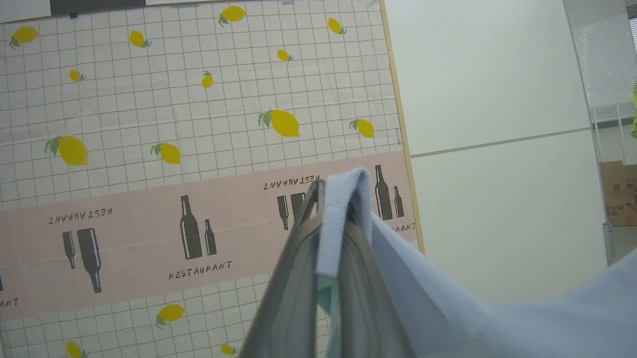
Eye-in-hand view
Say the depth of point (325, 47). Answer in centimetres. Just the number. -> 78.7
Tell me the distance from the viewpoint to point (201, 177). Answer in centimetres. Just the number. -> 72.1
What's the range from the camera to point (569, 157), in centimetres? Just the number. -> 100.5
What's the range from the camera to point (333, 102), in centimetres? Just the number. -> 77.7
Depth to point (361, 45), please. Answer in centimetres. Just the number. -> 80.2
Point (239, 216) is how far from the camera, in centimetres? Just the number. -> 72.7
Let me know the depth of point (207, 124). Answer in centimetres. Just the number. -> 73.0
